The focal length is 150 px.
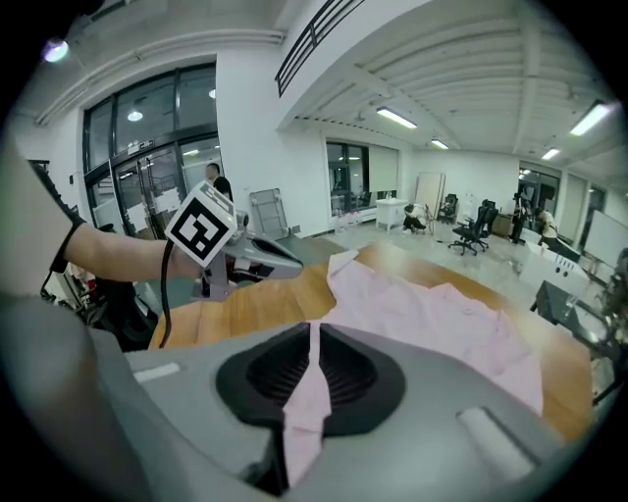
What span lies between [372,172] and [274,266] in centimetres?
543.4

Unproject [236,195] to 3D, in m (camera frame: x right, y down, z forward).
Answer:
(-1.638, -1.151, 2.762)

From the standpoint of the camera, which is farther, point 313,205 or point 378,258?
point 313,205

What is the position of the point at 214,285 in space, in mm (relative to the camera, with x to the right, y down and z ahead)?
(-145, 50, 185)

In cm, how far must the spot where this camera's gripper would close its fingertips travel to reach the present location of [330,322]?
23.9

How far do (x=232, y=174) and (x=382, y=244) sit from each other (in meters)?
3.150

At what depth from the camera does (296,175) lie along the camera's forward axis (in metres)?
3.194

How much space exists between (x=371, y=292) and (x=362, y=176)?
506.3 cm

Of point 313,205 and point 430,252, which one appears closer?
point 430,252

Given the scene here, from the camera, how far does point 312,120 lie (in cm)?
281.0

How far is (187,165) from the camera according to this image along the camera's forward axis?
88.28 inches

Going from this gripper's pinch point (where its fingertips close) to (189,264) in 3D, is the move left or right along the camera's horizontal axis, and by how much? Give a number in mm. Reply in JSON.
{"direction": "left", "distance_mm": 175}

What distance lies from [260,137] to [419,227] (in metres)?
4.361

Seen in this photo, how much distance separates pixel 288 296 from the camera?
1.432 ft

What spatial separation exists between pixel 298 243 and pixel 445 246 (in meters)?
3.377

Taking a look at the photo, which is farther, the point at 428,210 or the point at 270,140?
the point at 428,210

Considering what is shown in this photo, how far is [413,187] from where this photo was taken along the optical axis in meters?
5.380

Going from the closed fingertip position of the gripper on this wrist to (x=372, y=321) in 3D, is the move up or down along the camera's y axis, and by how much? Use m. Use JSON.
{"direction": "down", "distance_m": 0.109}

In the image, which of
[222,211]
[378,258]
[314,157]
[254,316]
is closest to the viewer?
[222,211]

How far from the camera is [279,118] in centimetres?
224.1

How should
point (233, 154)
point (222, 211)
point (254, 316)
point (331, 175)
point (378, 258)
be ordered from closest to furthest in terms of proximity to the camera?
1. point (222, 211)
2. point (254, 316)
3. point (378, 258)
4. point (233, 154)
5. point (331, 175)

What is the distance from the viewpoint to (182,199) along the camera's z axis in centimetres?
240.0

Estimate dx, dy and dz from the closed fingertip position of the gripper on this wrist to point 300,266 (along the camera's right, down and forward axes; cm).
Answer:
(-1.7, -2.8, 13.1)

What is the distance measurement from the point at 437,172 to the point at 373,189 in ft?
9.092

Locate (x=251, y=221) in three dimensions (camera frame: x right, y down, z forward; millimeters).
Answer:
(-1400, -651, 3053)

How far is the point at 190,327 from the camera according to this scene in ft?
1.056

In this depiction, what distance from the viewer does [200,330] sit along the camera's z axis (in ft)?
1.036
